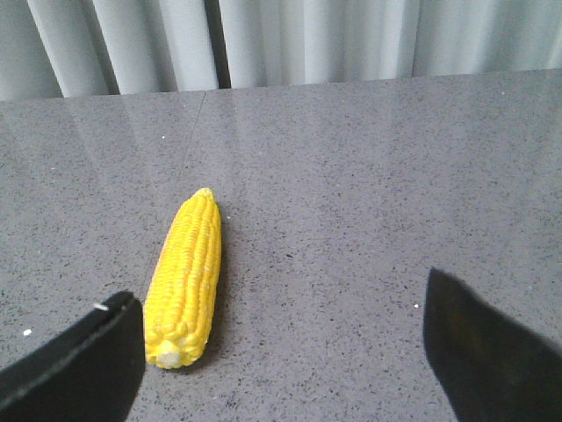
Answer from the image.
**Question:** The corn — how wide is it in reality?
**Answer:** It measures about 4.4cm.

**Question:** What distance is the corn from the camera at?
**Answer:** Approximately 28.7cm.

